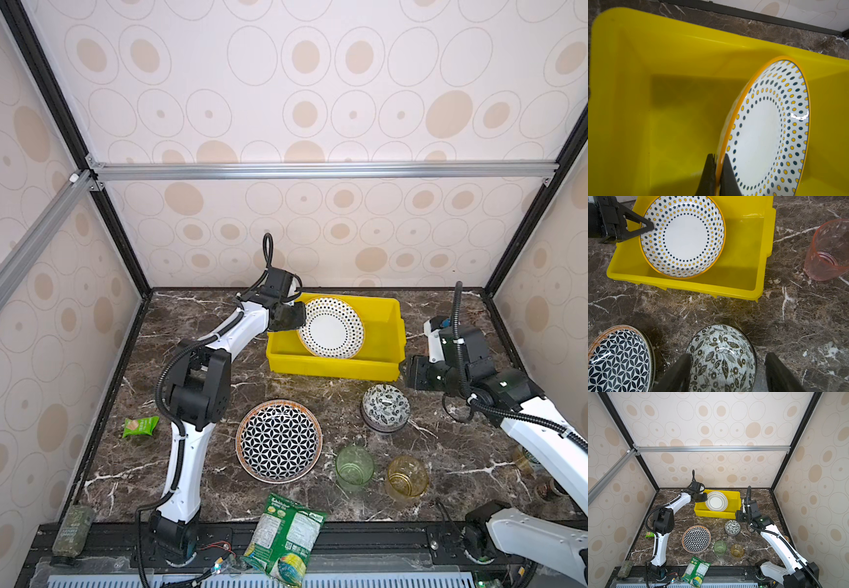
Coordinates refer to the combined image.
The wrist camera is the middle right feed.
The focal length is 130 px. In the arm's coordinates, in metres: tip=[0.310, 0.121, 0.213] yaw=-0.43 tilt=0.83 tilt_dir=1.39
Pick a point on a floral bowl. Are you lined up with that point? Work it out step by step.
Floral bowl: pixel (721, 364)
Spot straight below the gripper: (746, 345)
Offset right in the picture ≈ -0.054 m
Offset up in the picture ≈ -0.034 m
Picture right, in the arm's axes = (cos(yaw), sin(yaw)) = (cos(-0.43), sin(-0.43)) = (0.909, -0.417)
Picture up, in the arm's axes = (-sin(yaw), cos(yaw)) = (0.417, 0.909)
Move = offset right * picture right + offset up * picture up = -0.054 * (0.909, -0.417) + (-0.034) * (0.417, 0.909) = (-0.063, -0.008) m
New position = tip + move = (0.310, 0.121) + (-0.063, -0.008) = (0.247, 0.113) m
Length of the move = sqrt((-0.063)^2 + (-0.008)^2) = 0.064 m
Lined up (within 0.02 m)? 0.064 >= 0.02, so no
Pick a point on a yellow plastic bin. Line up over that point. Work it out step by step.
Yellow plastic bin: pixel (743, 256)
Spot straight below the gripper: (746, 345)
Offset right in the picture ≈ -0.008 m
Offset up in the picture ≈ 0.195 m
Picture right, in the arm's axes = (cos(yaw), sin(yaw)) = (cos(-0.43), sin(-0.43)) = (0.909, -0.417)
Picture up, in the arm's axes = (-sin(yaw), cos(yaw)) = (0.417, 0.909)
Move = offset right * picture right + offset up * picture up = -0.008 * (0.909, -0.417) + 0.195 * (0.417, 0.909) = (0.074, 0.181) m
New position = tip + move = (0.310, 0.121) + (0.074, 0.181) = (0.384, 0.302) m
Length of the move = sqrt(0.074^2 + 0.181^2) = 0.196 m
Lined up to begin with (within 0.02 m)? 0.196 >= 0.02, so no
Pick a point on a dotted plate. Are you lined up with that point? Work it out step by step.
Dotted plate: pixel (683, 232)
Spot straight below the gripper: (746, 345)
Offset right in the picture ≈ -0.150 m
Offset up in the picture ≈ 0.245 m
Picture right, in the arm's axes = (cos(yaw), sin(yaw)) = (cos(-0.43), sin(-0.43)) = (0.909, -0.417)
Picture up, in the arm's axes = (-sin(yaw), cos(yaw)) = (0.417, 0.909)
Move = offset right * picture right + offset up * picture up = -0.150 * (0.909, -0.417) + 0.245 * (0.417, 0.909) = (-0.034, 0.285) m
New position = tip + move = (0.310, 0.121) + (-0.034, 0.285) = (0.276, 0.406) m
Length of the move = sqrt((-0.034)^2 + 0.285^2) = 0.287 m
Lined up (within 0.02 m)? 0.287 >= 0.02, so no
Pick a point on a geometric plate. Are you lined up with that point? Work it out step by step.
Geometric plate: pixel (613, 364)
Spot straight below the gripper: (746, 345)
Offset right in the picture ≈ -0.350 m
Offset up in the picture ≈ -0.052 m
Picture right, in the arm's axes = (cos(yaw), sin(yaw)) = (cos(-0.43), sin(-0.43)) = (0.909, -0.417)
Picture up, in the arm's axes = (-sin(yaw), cos(yaw)) = (0.417, 0.909)
Move = offset right * picture right + offset up * picture up = -0.350 * (0.909, -0.417) + (-0.052) * (0.417, 0.909) = (-0.340, 0.099) m
New position = tip + move = (0.310, 0.121) + (-0.340, 0.099) = (-0.030, 0.220) m
Length of the move = sqrt((-0.340)^2 + 0.099^2) = 0.354 m
Lined up (within 0.02 m)? 0.354 >= 0.02, so no
